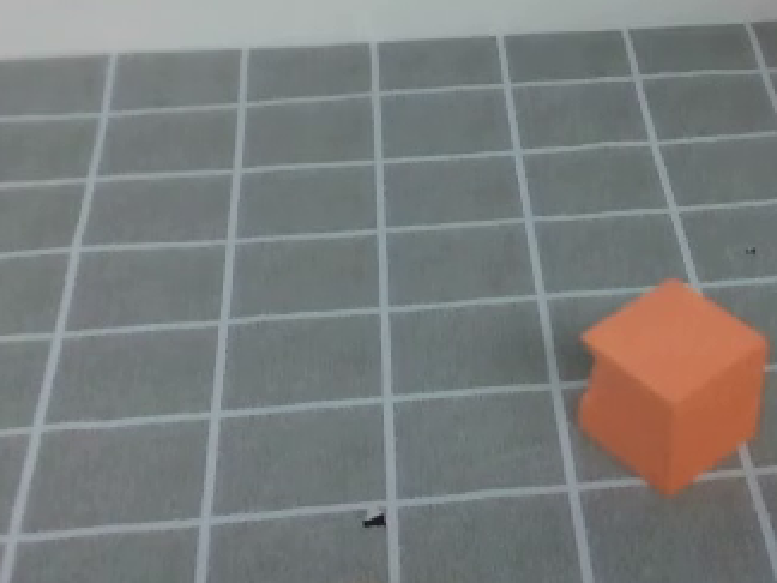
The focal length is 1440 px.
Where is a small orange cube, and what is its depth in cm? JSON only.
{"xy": [672, 382], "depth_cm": 38.0}
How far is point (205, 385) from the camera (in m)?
0.434
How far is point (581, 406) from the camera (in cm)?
41.5
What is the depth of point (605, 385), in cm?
39.7
